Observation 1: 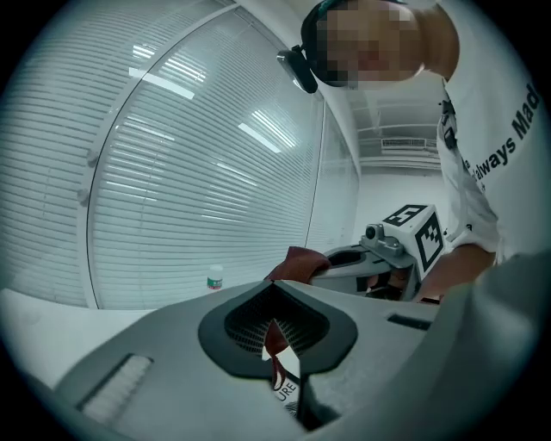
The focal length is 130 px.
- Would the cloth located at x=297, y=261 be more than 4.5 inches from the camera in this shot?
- Yes
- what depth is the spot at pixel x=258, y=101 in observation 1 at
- 18.9 inches
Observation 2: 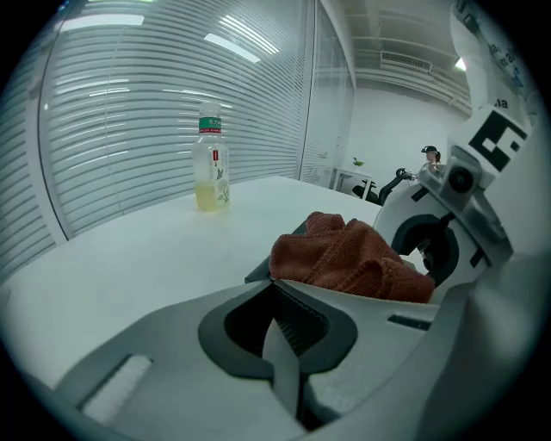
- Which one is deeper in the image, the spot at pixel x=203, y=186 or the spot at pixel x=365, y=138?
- The spot at pixel x=365, y=138
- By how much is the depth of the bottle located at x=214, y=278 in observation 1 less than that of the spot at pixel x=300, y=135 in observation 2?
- 17.6 inches
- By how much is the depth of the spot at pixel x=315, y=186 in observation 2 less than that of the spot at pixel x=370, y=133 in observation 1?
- 59.6 inches
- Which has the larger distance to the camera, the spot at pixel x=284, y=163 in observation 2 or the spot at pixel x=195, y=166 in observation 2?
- The spot at pixel x=284, y=163 in observation 2
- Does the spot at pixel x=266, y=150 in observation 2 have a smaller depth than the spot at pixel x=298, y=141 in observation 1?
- Yes
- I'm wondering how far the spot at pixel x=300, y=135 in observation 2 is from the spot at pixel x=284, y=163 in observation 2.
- 9.4 inches
